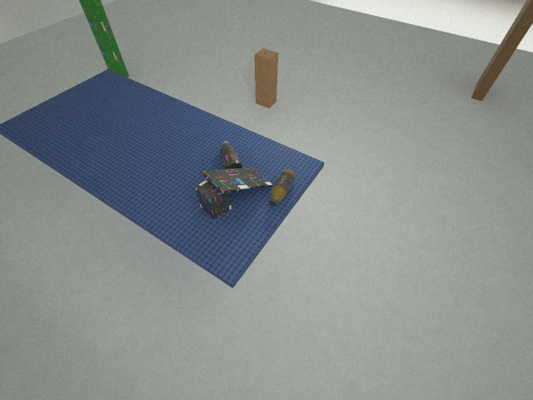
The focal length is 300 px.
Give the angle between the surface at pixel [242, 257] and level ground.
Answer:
0 deg.
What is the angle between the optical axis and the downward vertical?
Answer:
38 deg.
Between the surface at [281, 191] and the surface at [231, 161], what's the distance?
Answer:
23.4 centimeters.
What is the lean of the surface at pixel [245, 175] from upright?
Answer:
58 deg.
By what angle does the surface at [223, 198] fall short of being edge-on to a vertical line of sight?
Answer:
0 deg.
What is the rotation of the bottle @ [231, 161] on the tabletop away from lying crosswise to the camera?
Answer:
71 deg.
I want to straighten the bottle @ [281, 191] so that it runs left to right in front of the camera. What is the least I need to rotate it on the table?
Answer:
66 deg.
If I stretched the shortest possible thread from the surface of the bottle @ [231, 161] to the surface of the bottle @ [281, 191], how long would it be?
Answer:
15.2 centimeters.
